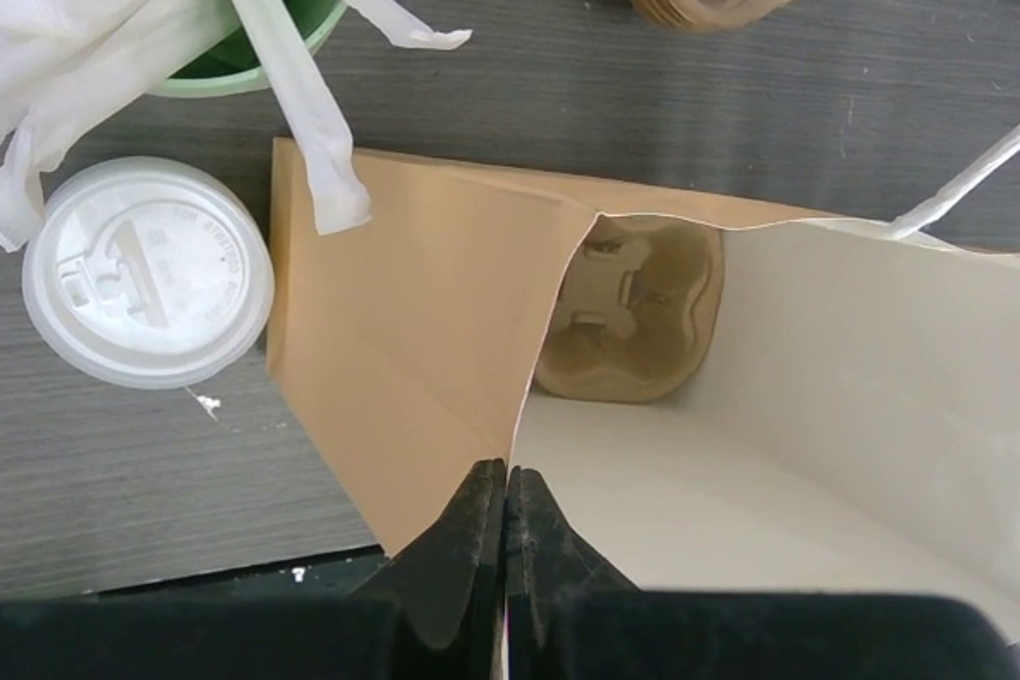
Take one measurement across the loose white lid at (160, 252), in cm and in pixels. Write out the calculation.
Real size ≈ 9.5 cm
Edge pixels: (100, 378), (200, 171)
Apparent size = √((200 - 100)² + (378 - 171)²) = 230 px
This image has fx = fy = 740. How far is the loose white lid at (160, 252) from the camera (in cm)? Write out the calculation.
Depth = focal length · real size / apparent size = 740 · 9.5 / 230 = 30.6 cm
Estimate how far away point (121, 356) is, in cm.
31.2
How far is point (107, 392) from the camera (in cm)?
35.3
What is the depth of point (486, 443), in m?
0.156
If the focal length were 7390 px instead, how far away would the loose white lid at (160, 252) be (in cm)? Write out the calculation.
Depth = focal length · real size / apparent size = 7390 · 9.5 / 230 = 305.2 cm
